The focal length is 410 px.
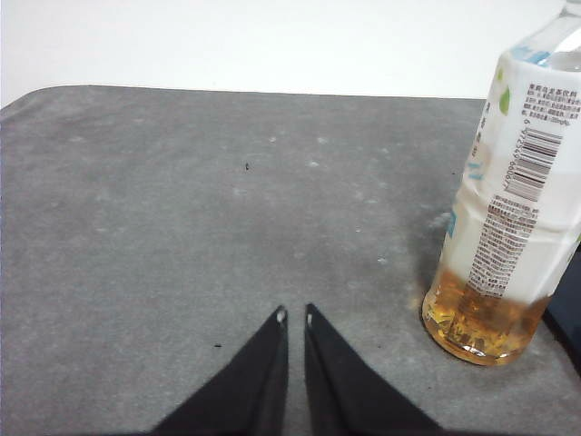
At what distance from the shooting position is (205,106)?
0.617 meters

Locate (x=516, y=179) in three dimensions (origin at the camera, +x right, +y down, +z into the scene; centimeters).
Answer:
(10.3, -1.9, 19.5)

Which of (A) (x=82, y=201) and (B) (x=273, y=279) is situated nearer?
(B) (x=273, y=279)

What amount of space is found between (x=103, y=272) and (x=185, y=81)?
0.448 m

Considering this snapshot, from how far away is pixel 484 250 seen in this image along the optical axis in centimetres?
21.7

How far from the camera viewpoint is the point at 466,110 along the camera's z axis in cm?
66.4

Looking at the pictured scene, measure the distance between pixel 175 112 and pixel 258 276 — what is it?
37.3 cm

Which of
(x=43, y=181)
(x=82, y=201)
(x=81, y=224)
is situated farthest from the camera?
(x=43, y=181)

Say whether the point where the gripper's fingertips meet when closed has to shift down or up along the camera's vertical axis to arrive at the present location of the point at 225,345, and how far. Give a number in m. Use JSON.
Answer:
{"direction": "down", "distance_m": 0.049}

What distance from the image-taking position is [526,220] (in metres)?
0.202

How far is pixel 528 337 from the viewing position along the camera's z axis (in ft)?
0.796

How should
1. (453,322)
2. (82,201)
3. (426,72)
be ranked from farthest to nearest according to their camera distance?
(426,72)
(82,201)
(453,322)

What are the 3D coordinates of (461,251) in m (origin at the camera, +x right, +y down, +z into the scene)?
(0.091, 0.018, 0.229)

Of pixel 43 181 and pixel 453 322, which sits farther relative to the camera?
pixel 43 181

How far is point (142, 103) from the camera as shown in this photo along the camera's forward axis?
0.620 meters

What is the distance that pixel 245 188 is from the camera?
1.370 ft

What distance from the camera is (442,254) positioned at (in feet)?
0.834

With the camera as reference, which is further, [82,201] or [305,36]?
[305,36]

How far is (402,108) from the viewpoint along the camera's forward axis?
659 millimetres

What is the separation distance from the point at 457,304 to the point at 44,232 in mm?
319

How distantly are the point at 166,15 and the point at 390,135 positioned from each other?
374 millimetres

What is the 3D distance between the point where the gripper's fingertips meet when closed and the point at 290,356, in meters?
0.139

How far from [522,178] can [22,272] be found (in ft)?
1.075

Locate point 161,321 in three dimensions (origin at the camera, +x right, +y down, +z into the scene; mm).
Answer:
(-89, 67, 269)

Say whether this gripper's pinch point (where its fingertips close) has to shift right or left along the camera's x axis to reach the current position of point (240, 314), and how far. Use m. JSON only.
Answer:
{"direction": "left", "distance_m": 0.039}

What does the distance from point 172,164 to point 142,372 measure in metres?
0.265

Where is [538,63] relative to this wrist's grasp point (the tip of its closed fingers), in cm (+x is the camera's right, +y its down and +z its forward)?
(9.8, -9.3, 4.6)
